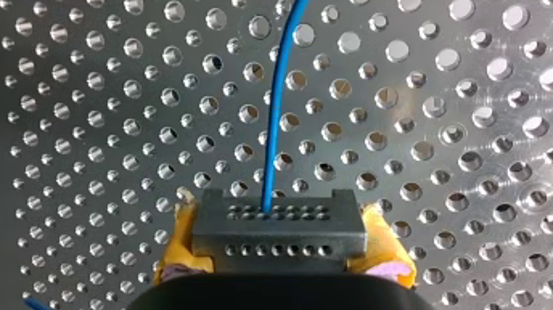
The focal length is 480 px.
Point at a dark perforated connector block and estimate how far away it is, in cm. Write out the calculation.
Pixel: (299, 238)
Endpoints: (193, 231), (364, 231)
Size in the image = 364 − 193 = 171 px
Real size ≈ 4.1 cm
Distance = focal length × real size ÷ size in the image = 480 × 4.1 ÷ 171 = 11.5 cm
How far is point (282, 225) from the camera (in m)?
0.119
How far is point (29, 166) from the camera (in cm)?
27.2
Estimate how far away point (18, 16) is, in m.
0.240
